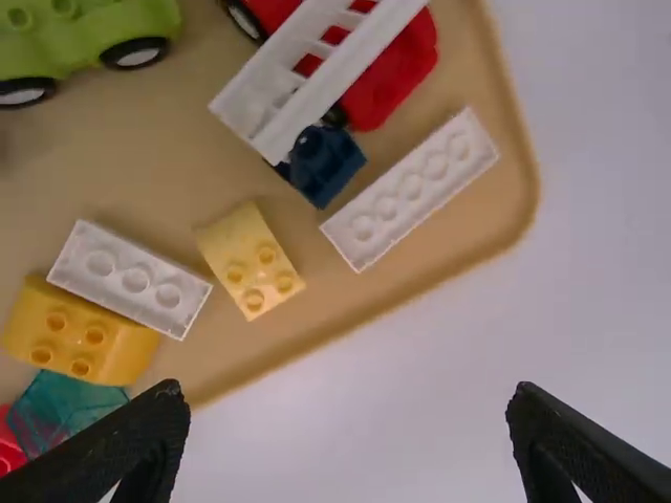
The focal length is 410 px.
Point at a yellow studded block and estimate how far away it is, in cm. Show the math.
Pixel: (238, 245)
Edges: (223, 219), (276, 305)
Apparent size = sqrt((276 - 223)**2 + (305 - 219)**2) = 101 px
Real size ~ 4.8 cm
Distance = focal length * real size / apparent size = 410 * 4.8 / 101 = 19.5 cm
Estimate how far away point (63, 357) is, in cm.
17.8
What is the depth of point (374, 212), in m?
0.207
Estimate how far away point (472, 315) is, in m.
0.244
